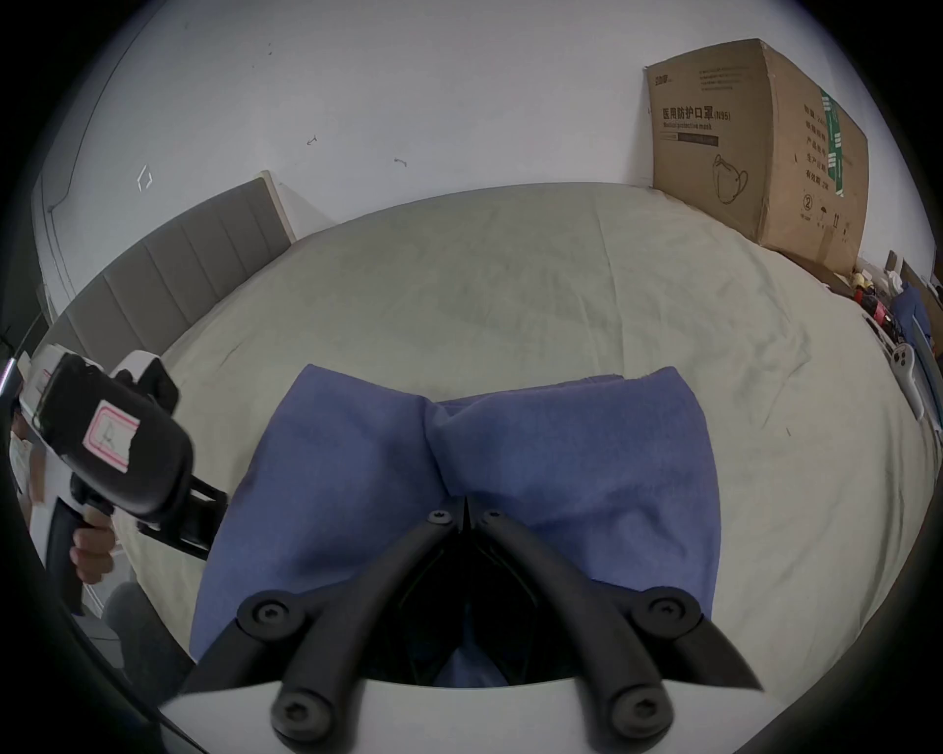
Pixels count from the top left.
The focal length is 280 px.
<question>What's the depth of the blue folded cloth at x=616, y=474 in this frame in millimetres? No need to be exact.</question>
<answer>109 mm.</answer>
